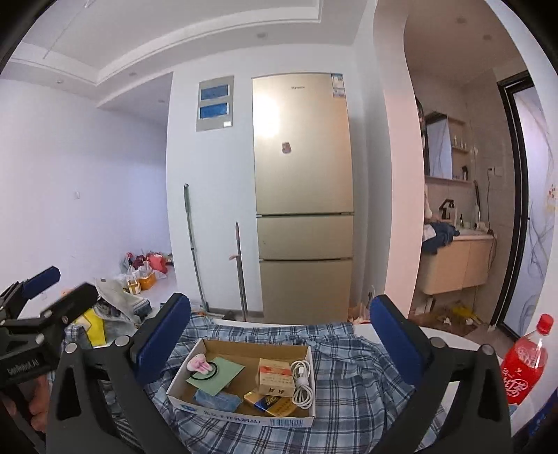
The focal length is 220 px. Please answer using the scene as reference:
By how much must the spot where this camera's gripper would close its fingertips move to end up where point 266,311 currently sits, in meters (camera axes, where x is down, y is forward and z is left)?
(0.440, 1.123, 0.071)

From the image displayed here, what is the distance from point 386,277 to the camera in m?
1.21

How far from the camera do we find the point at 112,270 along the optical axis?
2267 mm

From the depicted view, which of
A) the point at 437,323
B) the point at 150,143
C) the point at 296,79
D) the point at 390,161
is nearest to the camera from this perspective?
the point at 296,79

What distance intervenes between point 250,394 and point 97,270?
2.86 meters

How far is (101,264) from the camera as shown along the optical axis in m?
2.08

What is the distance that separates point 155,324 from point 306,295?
3.882ft

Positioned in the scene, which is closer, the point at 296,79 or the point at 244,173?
the point at 296,79

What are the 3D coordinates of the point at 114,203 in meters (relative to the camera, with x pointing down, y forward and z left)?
(-0.418, 2.328, 2.268)

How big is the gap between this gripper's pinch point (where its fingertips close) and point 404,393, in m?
0.33

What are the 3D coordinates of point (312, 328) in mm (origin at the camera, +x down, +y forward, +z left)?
(251, 525, -91)

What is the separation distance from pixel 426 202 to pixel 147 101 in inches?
128.13

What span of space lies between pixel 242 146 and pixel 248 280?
110.5 centimetres

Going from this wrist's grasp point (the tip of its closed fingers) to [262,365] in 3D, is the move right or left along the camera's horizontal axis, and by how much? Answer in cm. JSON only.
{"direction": "left", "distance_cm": 2.9}

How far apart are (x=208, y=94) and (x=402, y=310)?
2.30m

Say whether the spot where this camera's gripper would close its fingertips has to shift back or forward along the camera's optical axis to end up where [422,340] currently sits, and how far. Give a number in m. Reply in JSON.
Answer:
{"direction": "back", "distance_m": 0.065}

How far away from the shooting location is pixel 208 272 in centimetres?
181.3

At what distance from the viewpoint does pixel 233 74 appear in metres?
1.46

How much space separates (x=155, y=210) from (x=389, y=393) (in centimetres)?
371.2

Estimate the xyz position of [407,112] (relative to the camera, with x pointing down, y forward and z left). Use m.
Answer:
(-0.750, 0.997, -0.801)

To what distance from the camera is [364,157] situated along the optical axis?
1.51 m

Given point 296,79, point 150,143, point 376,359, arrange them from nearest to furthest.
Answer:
1. point 376,359
2. point 296,79
3. point 150,143

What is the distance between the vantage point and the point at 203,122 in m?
1.57

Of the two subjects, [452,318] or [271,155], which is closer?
[271,155]

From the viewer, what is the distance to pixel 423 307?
5.155 ft

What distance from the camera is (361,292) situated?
1.71 m

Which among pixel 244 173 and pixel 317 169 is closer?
pixel 317 169
